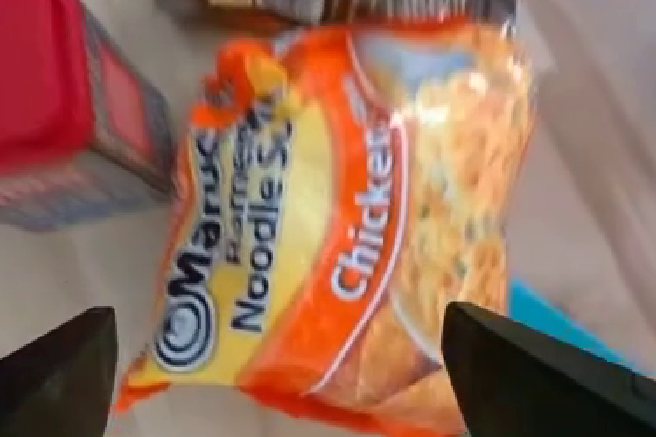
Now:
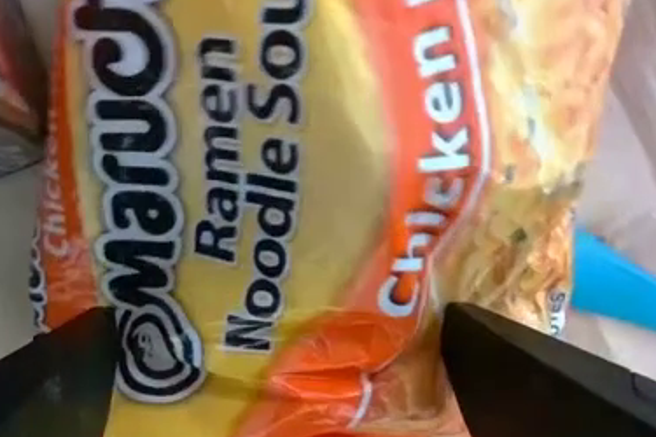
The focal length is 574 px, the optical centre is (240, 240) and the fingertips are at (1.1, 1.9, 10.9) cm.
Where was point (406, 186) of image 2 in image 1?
[349, 210]
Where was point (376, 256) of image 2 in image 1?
[329, 252]
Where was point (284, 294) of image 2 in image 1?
[270, 282]
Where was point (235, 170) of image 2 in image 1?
[239, 207]
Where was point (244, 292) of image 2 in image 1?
[246, 283]
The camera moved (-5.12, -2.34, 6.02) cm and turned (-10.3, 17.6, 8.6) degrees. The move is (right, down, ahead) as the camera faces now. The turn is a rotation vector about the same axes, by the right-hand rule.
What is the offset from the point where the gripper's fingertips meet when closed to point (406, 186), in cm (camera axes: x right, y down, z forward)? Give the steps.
Match in image 1: (349, 210)
Lens distortion: small
With the camera's turn undone = (349, 210) rotated by (10.3, -17.6, -8.6) degrees = (158, 102)
Parallax in x = 158 - 406 = -248 px
Pixels from centre = 158 - 240 = -82 px
Depth = (focal length · move right - pixels from centre · move ahead) / parallax = (574 · (-5.12) - (-82) · 6.02) / (-248) = (-2938.88 - (-493.64)) / (-248) = -2445.24 / (-248) = 9.9 cm
Right of the camera = (x - centre x) · depth / focal length = (406 - 240) · 9.9 / 574 = 2.9 cm
Down from the camera = (y - centre y) · depth / focal length = (186 - 240) · 9.9 / 574 = -0.9 cm
From the fingertips = (right, down, depth) - fingertips = (2.9, -0.9, 9.9) - (1.1, 1.9, 10.9) = (1.8, -2.8, -1.0) cm
Is that point where the fingertips would close? no
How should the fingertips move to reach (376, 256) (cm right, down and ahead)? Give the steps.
Match in image 1: (329, 252)
Lens distortion: small
With the camera's turn undone = (329, 252) rotated by (10.3, -17.6, -8.6) degrees = (144, 147)
Parallax in x = 144 - 376 = -232 px
Pixels from centre = 144 - 240 = -96 px
Depth = (focal length · move right - pixels from centre · move ahead) / parallax = (574 · (-5.12) - (-96) · 6.02) / (-232) = (-2938.88 - (-577.92)) / (-232) = -2360.96 / (-232) = 10.2 cm
Right of the camera = (x - centre x) · depth / focal length = (376 - 240) · 10.2 / 574 = 2.4 cm
Down from the camera = (y - centre y) · depth / focal length = (256 - 240) · 10.2 / 574 = 0.3 cm
From the fingertips = (right, down, depth) - fingertips = (2.4, 0.3, 10.2) - (1.1, 1.9, 10.9) = (1.3, -1.6, -0.7) cm
Is that point where the fingertips would close? maybe
